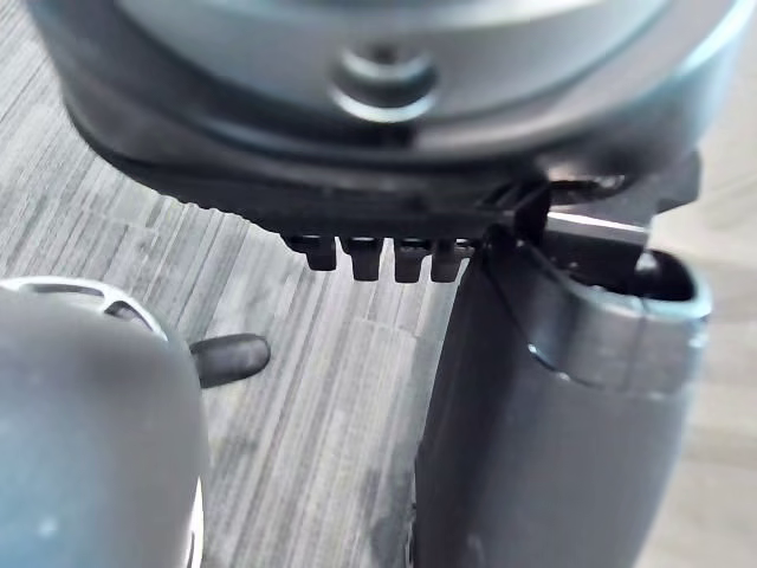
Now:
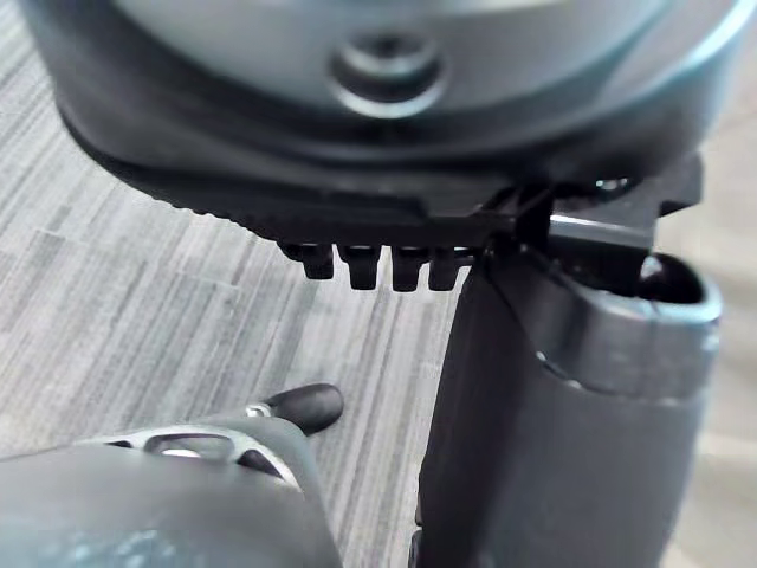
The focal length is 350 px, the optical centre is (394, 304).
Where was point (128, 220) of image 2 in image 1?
[25, 149]
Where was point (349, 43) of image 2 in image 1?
moved
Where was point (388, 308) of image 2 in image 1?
hidden
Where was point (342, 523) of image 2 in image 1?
[263, 465]
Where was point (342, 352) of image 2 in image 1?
[269, 302]
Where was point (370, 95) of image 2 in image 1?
moved
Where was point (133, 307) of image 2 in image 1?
[32, 246]
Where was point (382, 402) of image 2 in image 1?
[310, 354]
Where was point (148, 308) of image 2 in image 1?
[50, 248]
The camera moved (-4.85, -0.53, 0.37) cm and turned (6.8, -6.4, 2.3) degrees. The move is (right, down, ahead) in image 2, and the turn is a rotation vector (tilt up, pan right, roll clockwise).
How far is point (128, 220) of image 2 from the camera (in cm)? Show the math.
In image 1: (25, 149)
Lens distortion: too large to triangulate
Estimated depth: about 54.9 cm
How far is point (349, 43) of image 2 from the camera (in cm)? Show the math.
In image 1: it moved, so can't triangulate
Estimated depth: about 4.3 cm
